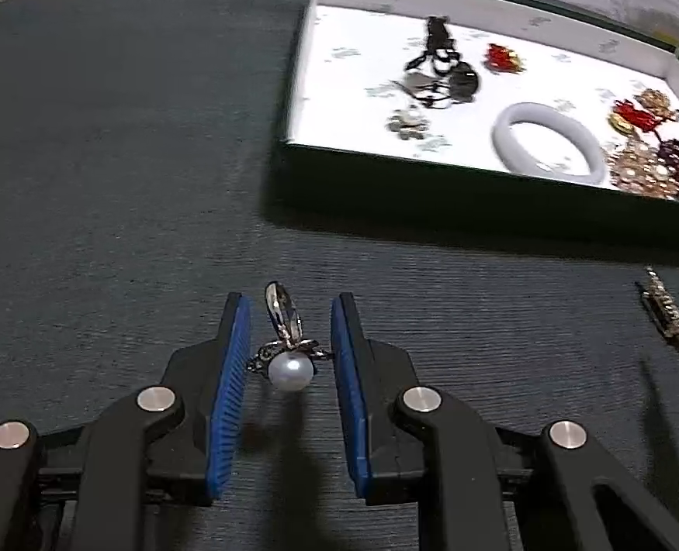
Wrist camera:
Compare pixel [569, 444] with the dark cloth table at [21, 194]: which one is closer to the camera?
For pixel [569, 444] versus the dark cloth table at [21, 194], closer to the camera is pixel [569, 444].
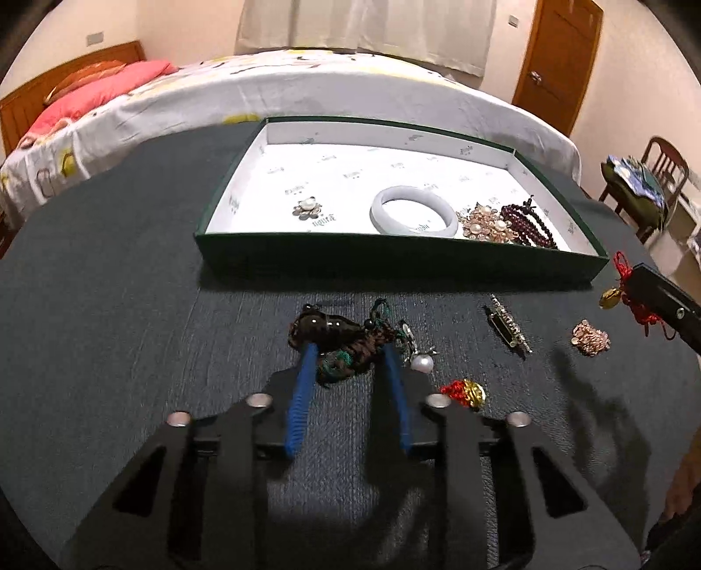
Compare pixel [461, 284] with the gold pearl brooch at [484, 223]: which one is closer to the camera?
For pixel [461, 284] versus the gold pearl brooch at [484, 223], closer to the camera is pixel [461, 284].
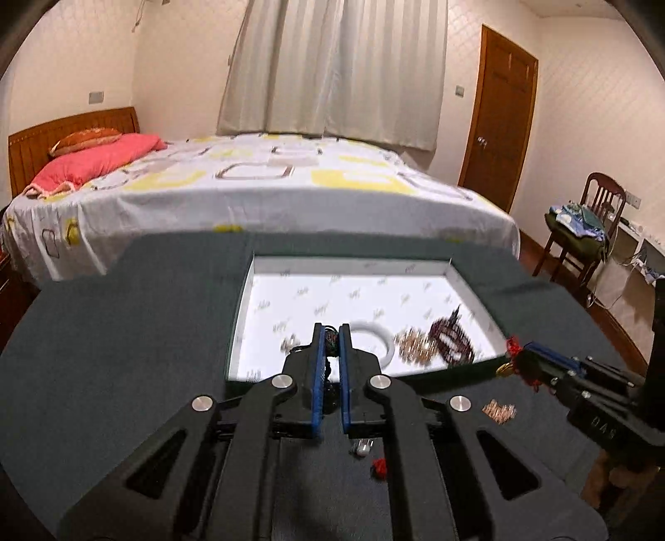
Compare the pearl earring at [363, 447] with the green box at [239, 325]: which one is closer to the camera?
For the pearl earring at [363, 447] versus the green box at [239, 325], closer to the camera is the pearl earring.
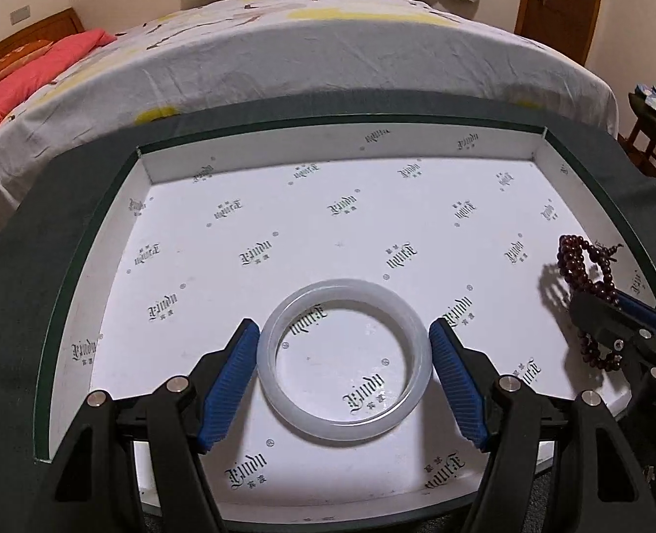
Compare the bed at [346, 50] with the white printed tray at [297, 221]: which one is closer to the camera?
For the bed at [346, 50] versus the white printed tray at [297, 221], closer to the camera is the white printed tray.
